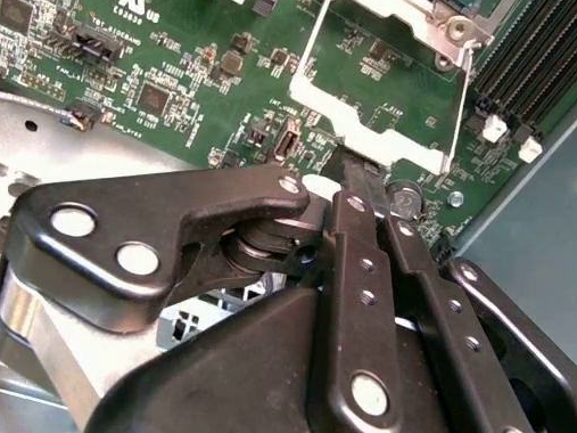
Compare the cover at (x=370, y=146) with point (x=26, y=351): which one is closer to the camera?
Point (x=26, y=351).
